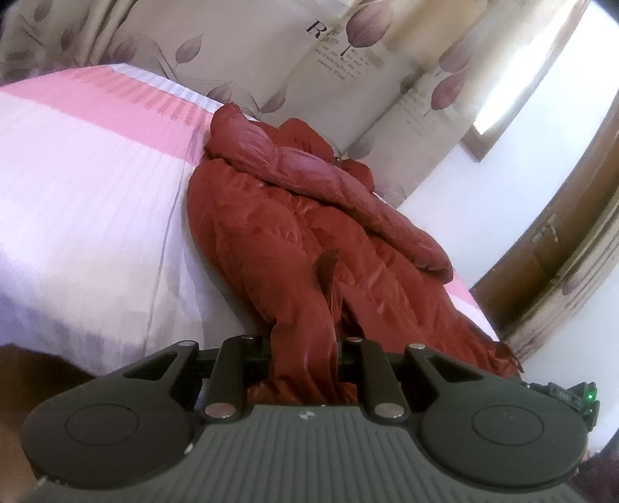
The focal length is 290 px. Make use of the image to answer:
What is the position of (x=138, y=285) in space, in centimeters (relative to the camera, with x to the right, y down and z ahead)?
(-14.5, 2.6, 21.8)

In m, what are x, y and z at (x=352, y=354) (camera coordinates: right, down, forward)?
(0.017, 0.035, 0.099)

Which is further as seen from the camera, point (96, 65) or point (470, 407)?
point (96, 65)

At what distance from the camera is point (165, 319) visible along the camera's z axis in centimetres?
21.0

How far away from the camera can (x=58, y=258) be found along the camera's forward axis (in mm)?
177

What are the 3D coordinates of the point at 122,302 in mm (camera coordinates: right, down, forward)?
(-149, 38, 197)

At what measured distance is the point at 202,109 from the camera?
54.9 cm

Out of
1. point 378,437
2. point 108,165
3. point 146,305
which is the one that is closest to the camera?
point 378,437

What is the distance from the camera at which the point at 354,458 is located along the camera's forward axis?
4.5cm

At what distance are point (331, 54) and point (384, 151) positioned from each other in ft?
1.01

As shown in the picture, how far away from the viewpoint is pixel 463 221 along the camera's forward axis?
948 mm

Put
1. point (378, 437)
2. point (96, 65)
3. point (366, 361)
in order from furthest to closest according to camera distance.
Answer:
point (96, 65), point (366, 361), point (378, 437)

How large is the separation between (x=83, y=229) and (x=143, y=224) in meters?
0.07

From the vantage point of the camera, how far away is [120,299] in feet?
0.65

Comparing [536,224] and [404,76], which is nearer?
[404,76]

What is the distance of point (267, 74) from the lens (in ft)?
1.94

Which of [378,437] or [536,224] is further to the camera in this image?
[536,224]

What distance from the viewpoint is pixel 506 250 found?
109.5cm

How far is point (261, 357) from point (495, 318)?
1838 mm

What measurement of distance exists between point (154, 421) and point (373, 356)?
67mm

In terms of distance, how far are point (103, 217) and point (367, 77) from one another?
64.1 cm

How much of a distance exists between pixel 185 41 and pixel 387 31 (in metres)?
0.47

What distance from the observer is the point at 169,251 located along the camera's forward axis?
0.857ft
